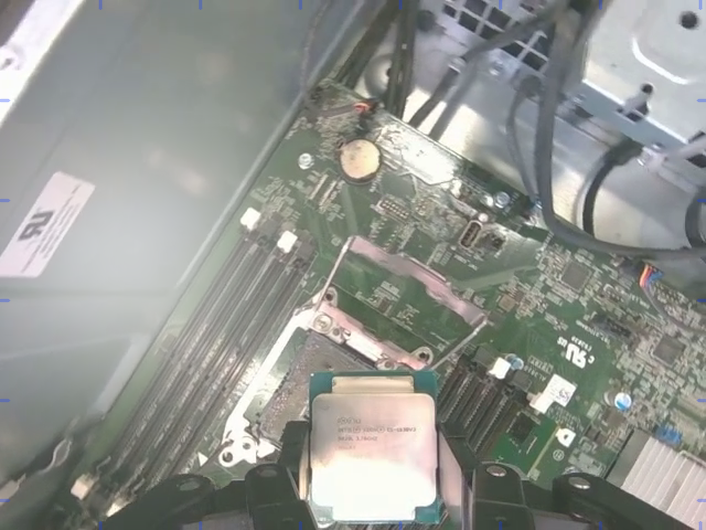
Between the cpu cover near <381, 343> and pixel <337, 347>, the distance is 2 cm.
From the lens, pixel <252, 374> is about 22 cm away.
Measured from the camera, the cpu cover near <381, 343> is 21 cm away.
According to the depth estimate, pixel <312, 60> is 21 cm from the camera.
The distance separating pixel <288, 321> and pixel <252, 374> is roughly 3 cm.
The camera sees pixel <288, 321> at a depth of 22 cm.
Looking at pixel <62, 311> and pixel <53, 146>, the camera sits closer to pixel <53, 146>.
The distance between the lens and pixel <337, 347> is 21 cm.
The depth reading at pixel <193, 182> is 17 cm.
